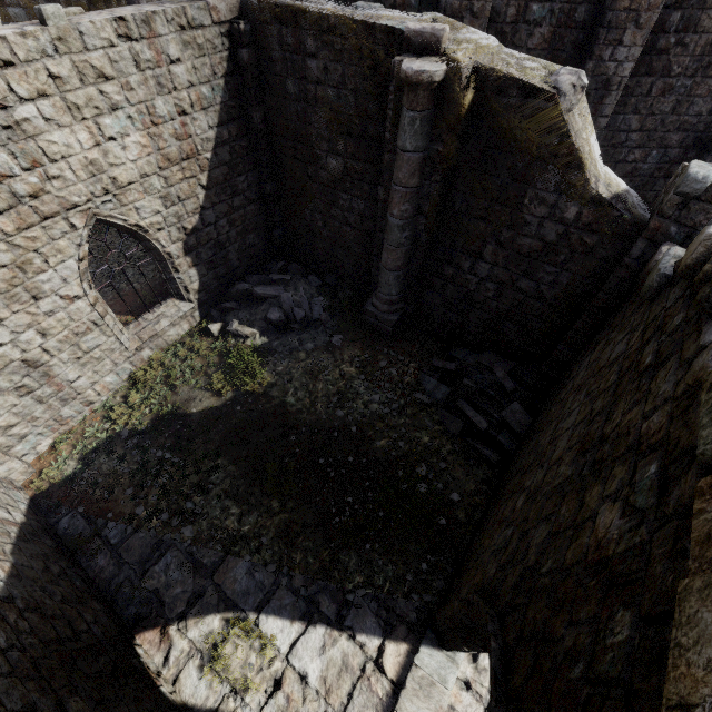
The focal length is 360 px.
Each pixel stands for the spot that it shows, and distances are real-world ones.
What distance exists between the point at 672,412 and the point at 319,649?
6538 millimetres

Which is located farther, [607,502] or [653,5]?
[653,5]

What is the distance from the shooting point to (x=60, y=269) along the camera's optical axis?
6926 millimetres

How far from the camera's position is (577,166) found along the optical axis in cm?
583

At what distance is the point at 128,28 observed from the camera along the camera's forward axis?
237 inches

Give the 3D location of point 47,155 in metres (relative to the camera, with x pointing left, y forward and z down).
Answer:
(5.12, 5.90, -3.33)

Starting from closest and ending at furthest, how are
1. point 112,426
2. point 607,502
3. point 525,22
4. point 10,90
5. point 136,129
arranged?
point 607,502
point 10,90
point 136,129
point 112,426
point 525,22

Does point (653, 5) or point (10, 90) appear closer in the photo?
point (10, 90)

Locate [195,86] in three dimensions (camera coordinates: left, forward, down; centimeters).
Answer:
(329, 728, -551)

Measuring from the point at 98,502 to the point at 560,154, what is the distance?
11115 millimetres

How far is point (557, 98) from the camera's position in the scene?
5.44m

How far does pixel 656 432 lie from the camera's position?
266cm

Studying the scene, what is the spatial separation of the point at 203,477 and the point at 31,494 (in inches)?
144

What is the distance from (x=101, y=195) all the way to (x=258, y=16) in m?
4.72

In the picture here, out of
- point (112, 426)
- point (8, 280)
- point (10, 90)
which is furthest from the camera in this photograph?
point (112, 426)

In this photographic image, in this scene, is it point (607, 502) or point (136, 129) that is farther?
point (136, 129)

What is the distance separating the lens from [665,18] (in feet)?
30.8

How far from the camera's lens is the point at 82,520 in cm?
743

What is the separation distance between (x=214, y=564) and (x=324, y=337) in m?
5.88

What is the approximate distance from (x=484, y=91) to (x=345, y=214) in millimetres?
4129

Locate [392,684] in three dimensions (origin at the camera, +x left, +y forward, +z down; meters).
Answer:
(-0.60, 5.86, 5.41)

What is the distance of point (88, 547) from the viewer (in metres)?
7.09

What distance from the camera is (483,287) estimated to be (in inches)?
322
